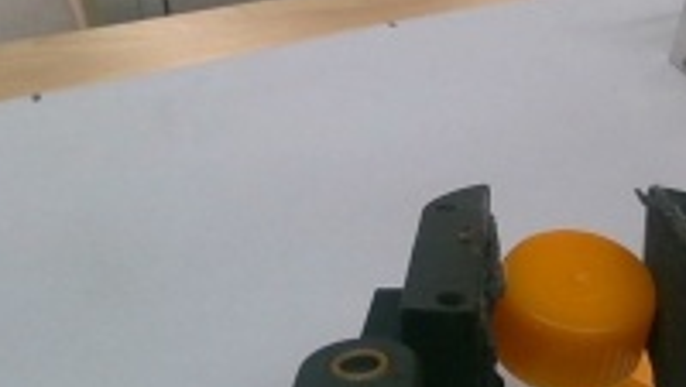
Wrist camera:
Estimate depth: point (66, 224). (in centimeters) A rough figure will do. About 33 centimeters from the camera.
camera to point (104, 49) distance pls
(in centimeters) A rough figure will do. Depth: 49 centimeters.
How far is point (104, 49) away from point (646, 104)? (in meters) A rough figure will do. approx 0.32 meters
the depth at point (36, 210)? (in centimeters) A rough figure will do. Around 34 centimeters.
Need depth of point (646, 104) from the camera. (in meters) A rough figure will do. Looks like 0.40 meters.
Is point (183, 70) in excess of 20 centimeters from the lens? yes
